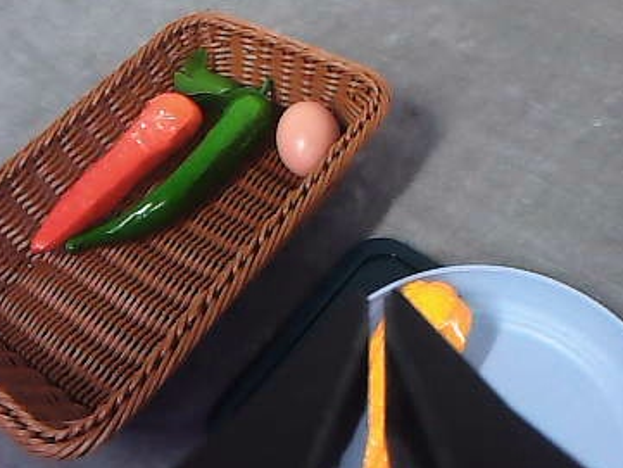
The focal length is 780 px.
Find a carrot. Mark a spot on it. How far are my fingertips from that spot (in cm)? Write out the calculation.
Where the fingertips would meet: pixel (379, 314), depth: about 12.3 cm
Carrot: pixel (119, 171), depth: about 51.7 cm
Ahead = object depth - fingertip depth = 51.7 - 12.3 = 39.4 cm
Right of the fingertips: about -16.9 cm
Down from the fingertips: about 0.0 cm
Total distance = sqrt(ahead^2 + right^2 + down^2) = sqrt(39.4^2 + (-16.9)^2 + 0.0^2) = 42.9 cm
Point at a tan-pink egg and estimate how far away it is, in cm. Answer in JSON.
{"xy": [309, 135], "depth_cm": 50.4}
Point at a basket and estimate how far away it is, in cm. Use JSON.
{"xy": [16, 356], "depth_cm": 46.0}
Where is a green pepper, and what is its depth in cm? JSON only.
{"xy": [188, 171], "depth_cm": 50.8}
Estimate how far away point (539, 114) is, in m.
0.561
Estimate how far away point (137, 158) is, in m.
0.522
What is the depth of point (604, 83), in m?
0.574
